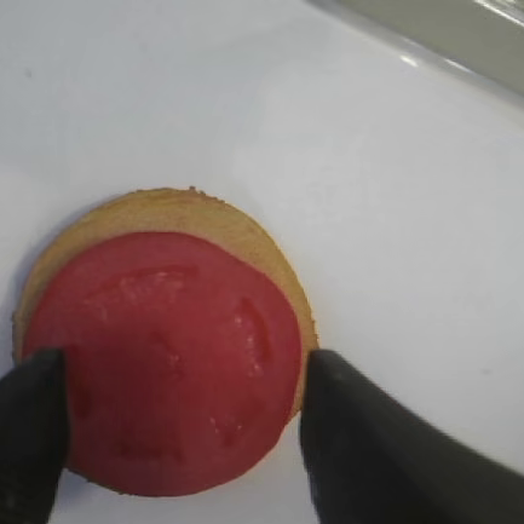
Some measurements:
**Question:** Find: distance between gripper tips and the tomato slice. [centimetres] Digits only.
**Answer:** 5.2

